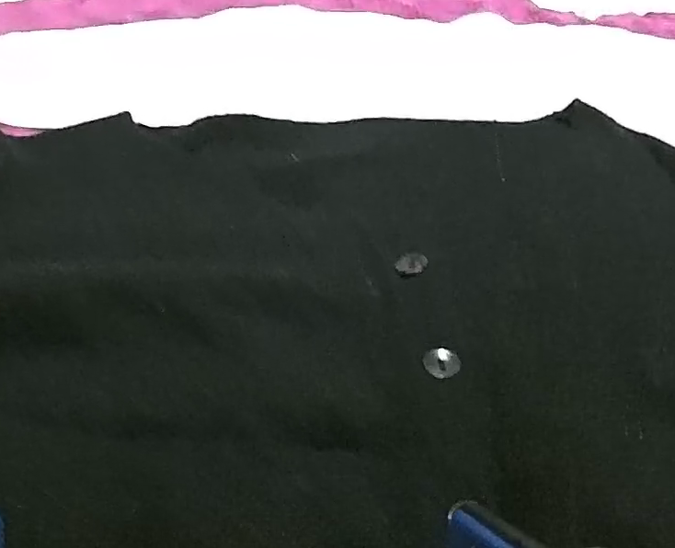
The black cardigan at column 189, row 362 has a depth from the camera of 8.1 inches.
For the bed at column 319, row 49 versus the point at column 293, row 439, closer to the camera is the point at column 293, row 439.
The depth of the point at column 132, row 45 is 17.6 inches.
